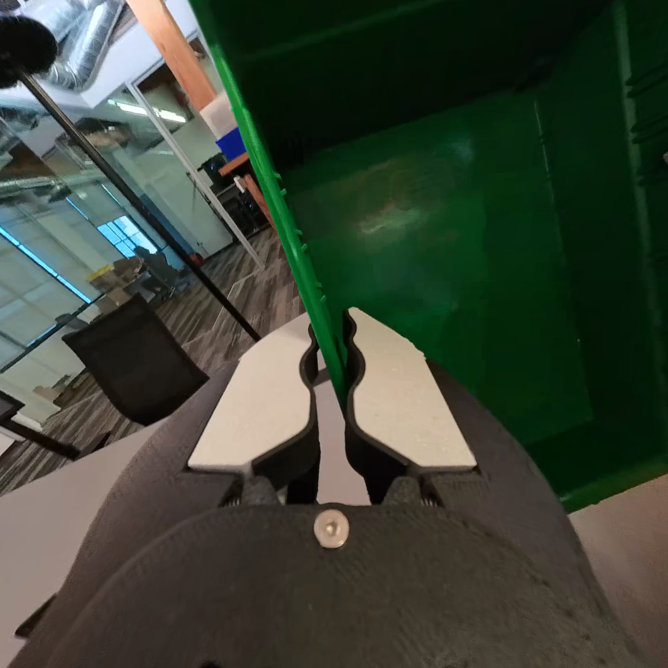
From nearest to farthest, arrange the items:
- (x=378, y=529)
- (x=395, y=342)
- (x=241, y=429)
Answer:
1. (x=378, y=529)
2. (x=241, y=429)
3. (x=395, y=342)

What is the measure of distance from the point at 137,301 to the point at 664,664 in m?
1.343

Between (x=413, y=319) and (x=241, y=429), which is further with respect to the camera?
(x=413, y=319)

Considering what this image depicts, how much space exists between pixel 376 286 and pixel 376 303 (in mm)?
11

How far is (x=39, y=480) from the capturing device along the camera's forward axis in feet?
3.264

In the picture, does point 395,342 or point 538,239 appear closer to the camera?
point 395,342

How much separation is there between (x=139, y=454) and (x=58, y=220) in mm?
7102

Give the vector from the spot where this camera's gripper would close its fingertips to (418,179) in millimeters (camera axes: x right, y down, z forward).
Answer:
(54, -89, 37)

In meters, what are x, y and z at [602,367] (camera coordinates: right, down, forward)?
(0.192, 0.024, 0.200)

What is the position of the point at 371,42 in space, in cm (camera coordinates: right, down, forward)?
(1.6, -12.4, 12.0)

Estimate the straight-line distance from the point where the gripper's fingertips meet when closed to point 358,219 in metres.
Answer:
0.076

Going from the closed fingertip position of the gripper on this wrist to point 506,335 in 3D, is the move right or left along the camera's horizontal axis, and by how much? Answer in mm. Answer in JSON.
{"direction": "right", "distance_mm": 124}

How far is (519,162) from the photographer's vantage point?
0.186 metres

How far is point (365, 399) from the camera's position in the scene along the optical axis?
0.079 metres

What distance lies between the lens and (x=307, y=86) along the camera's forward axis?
130mm

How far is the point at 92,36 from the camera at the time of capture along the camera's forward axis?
7.877 feet

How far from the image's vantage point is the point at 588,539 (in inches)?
10.60

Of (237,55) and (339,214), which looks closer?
(237,55)

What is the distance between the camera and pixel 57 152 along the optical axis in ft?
8.818

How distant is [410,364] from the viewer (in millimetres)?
92

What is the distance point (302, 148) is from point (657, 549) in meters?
0.432

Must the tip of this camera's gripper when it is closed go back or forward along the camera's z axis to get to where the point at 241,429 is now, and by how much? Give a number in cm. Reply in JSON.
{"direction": "back", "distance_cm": 7.2}

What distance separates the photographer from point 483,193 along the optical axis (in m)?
0.185

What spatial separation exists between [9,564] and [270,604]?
1.182m

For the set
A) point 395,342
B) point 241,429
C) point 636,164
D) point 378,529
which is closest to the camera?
point 378,529

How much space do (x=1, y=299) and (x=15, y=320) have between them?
34.7 cm

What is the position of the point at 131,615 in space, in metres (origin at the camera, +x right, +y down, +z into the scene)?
(-0.029, 0.040, 0.040)
